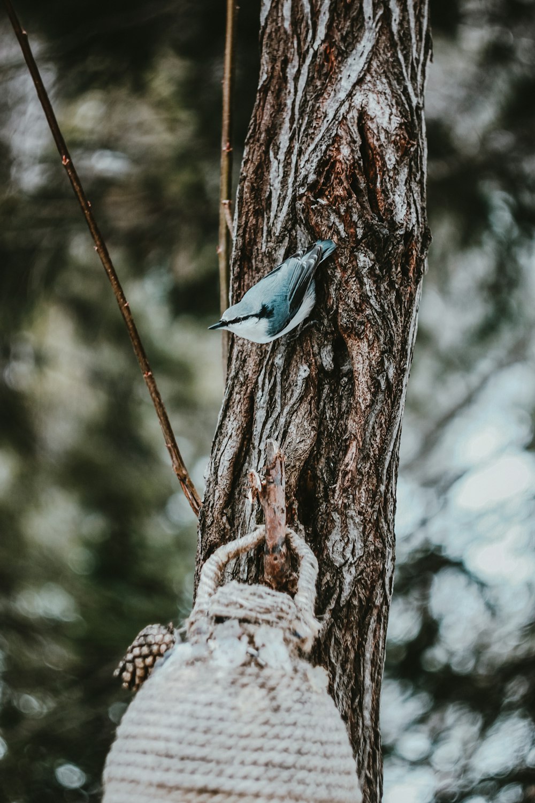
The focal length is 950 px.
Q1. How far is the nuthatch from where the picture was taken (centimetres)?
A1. 86.5 cm

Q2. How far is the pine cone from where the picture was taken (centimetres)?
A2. 72.3 cm

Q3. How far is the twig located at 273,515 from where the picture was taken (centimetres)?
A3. 70.6 cm

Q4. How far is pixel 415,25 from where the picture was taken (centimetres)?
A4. 106.9 cm

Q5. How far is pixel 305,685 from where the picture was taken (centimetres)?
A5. 63.4 cm

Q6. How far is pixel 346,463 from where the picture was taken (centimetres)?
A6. 81.2 cm

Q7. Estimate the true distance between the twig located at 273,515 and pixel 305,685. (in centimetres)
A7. 12.8 cm

